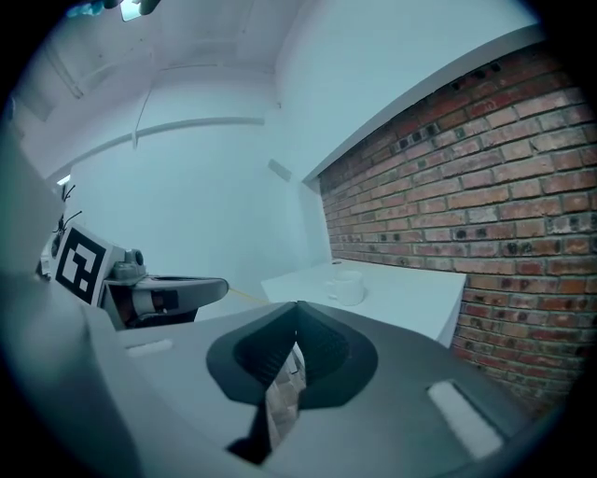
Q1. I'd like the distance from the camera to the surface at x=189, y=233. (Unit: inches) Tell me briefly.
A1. Along the camera's viewing axis, the surface at x=189, y=233 is 33.4 inches out.

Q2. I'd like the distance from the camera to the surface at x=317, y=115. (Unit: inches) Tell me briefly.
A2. Along the camera's viewing axis, the surface at x=317, y=115 is 27.4 inches out.

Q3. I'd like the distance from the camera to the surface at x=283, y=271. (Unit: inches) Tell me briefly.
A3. Along the camera's viewing axis, the surface at x=283, y=271 is 42.6 inches out.

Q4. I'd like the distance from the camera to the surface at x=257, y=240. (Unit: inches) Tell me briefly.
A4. Along the camera's viewing axis, the surface at x=257, y=240 is 40.4 inches out.

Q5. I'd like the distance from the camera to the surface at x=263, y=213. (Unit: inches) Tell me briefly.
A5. Along the camera's viewing axis, the surface at x=263, y=213 is 41.5 inches out.

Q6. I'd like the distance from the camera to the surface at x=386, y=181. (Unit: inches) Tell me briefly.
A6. Along the camera's viewing axis, the surface at x=386, y=181 is 23.1 inches out.

